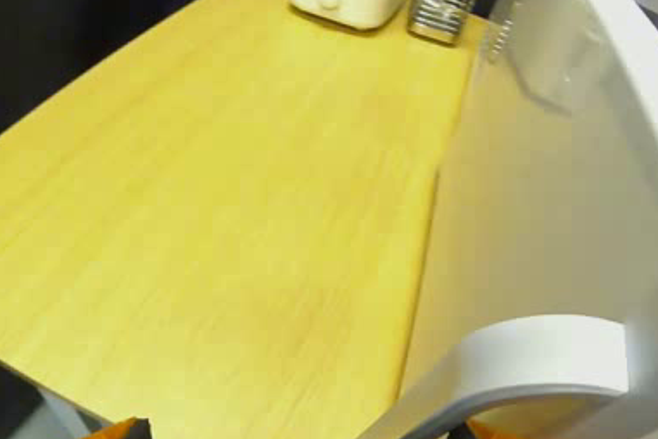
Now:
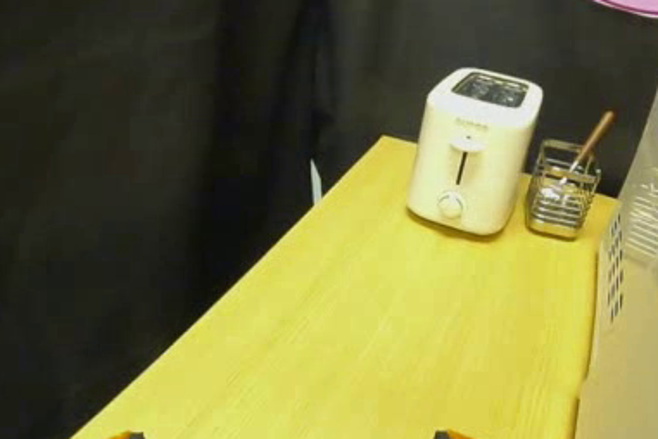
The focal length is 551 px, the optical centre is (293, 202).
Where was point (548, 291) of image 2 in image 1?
[420, 82]
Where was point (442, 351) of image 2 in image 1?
[303, 116]
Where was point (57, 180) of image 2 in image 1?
out of view
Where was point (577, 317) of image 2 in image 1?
[441, 108]
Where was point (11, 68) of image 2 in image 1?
out of view
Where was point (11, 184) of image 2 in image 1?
out of view
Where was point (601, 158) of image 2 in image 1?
out of view
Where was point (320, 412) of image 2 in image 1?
[180, 152]
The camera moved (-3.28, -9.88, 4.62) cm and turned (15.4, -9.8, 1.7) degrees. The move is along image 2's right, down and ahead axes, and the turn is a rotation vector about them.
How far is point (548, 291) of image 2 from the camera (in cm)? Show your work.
Same point in image 1: (420, 82)
Lens distortion: too large to triangulate
Depth ≈ 52.0 cm
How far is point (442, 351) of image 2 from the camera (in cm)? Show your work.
Same point in image 1: (303, 116)
Lens distortion: too large to triangulate
Depth ≈ 43.3 cm
